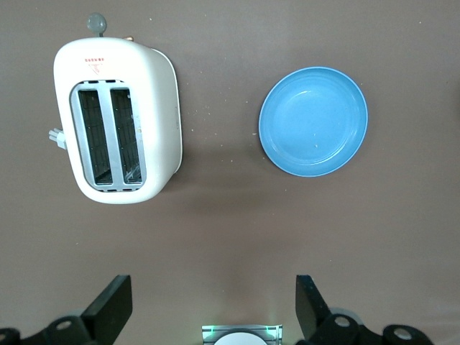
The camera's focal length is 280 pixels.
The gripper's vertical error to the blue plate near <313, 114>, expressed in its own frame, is 0.144 m up.
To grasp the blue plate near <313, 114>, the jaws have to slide right.
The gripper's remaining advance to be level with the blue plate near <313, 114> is 0.369 m.
